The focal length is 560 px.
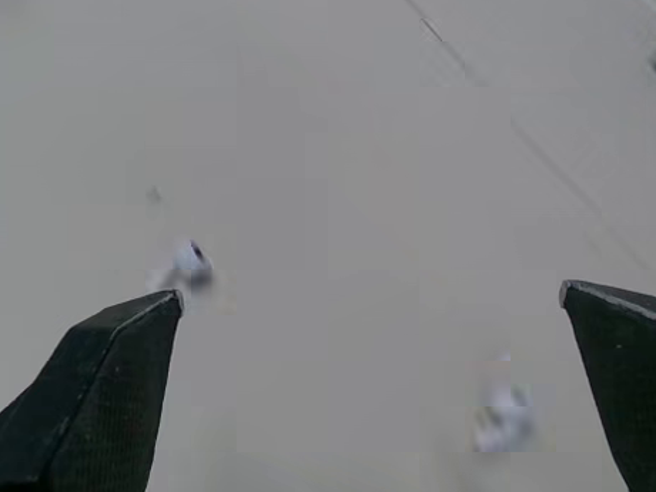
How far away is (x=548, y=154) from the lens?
0.329m

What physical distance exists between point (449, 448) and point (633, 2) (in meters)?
0.431

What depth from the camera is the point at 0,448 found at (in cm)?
5.9

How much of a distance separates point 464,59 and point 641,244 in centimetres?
16.1

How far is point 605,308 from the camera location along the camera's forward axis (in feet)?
0.289

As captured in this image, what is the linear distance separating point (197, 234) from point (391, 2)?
243mm

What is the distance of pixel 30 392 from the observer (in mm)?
66

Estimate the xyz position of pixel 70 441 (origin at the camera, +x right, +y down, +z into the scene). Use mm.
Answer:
(-28, 21, 60)

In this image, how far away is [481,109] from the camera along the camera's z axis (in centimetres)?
34.1

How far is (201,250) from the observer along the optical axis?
0.803ft

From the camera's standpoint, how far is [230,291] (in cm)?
23.1

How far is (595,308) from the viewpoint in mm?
91

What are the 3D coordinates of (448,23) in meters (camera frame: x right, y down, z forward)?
(0.084, -0.156, 0.389)

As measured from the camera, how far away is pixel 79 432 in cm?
6.2

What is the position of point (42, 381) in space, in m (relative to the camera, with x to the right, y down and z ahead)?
(-0.035, 0.016, 0.067)
